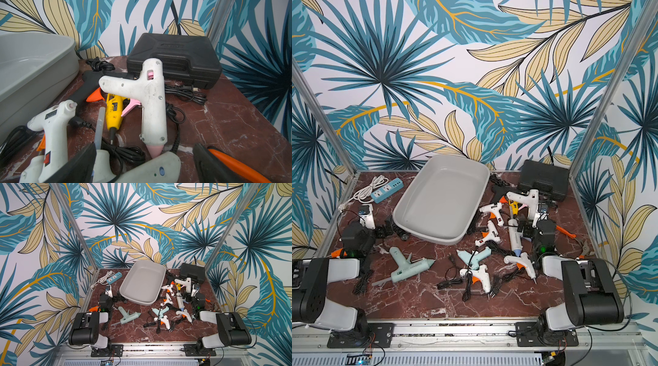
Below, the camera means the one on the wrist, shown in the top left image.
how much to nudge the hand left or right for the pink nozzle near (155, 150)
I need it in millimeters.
19 millimetres to the right
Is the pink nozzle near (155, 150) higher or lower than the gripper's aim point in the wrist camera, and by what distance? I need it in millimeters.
70 millimetres down
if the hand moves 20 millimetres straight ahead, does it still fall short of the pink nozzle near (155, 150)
yes
